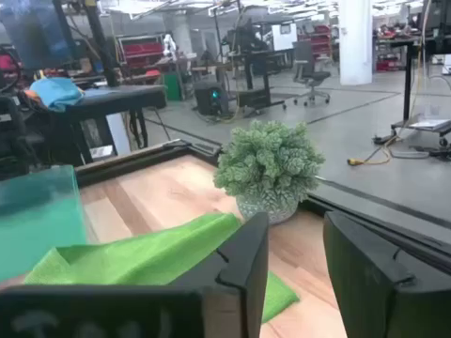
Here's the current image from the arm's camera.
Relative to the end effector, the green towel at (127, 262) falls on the left.
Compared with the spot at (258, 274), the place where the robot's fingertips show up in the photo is higher.
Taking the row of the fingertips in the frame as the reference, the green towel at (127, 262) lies below it.
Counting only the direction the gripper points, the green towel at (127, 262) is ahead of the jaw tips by 211 millimeters.
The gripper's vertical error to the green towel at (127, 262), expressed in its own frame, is 180 millimeters down.
